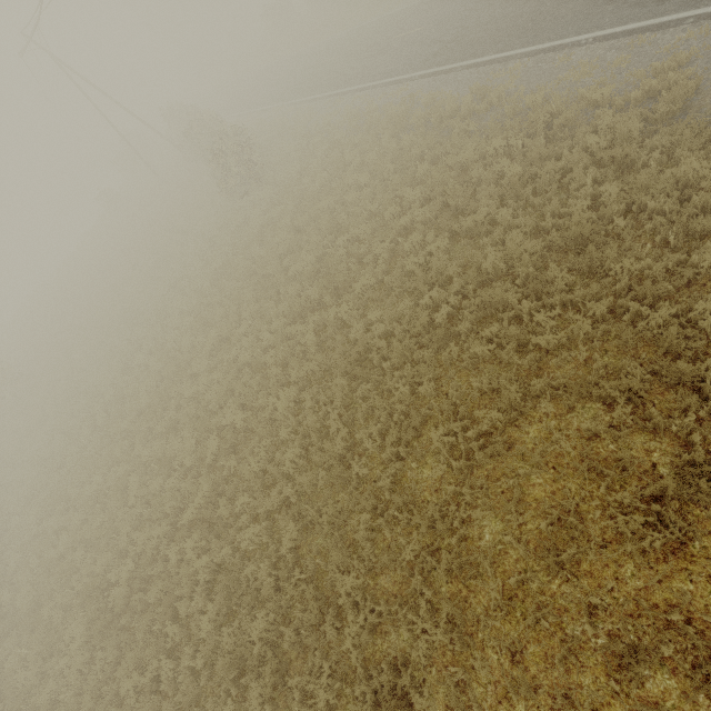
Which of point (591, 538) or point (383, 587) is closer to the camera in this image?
point (591, 538)

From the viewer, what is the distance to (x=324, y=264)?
1255 centimetres

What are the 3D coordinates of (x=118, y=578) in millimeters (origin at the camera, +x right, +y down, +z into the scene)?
(-6776, 6364, 10156)

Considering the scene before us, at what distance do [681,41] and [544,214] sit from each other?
5763mm

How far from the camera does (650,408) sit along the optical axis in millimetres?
5879

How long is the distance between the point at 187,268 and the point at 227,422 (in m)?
11.7

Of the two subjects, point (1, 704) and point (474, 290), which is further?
point (1, 704)

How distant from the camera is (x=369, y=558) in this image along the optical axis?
6.95 m

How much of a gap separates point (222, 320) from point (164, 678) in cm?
1094

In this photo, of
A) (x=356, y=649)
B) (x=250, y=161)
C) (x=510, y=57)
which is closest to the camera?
(x=356, y=649)

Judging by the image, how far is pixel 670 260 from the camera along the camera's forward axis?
6.57 meters

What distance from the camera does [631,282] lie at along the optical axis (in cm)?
682

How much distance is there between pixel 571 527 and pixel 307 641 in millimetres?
5106

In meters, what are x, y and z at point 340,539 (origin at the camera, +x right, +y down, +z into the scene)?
(-0.31, 3.85, 7.45)

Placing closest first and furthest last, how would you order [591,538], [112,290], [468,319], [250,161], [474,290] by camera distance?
[591,538] → [468,319] → [474,290] → [250,161] → [112,290]

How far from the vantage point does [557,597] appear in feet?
17.5

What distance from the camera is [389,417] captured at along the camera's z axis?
8.34 m

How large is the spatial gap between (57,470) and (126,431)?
15.0ft

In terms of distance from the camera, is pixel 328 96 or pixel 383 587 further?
pixel 328 96

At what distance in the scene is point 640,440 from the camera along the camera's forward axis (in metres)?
5.74

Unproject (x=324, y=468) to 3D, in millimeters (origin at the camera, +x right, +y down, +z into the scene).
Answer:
(-730, 2696, 8500)
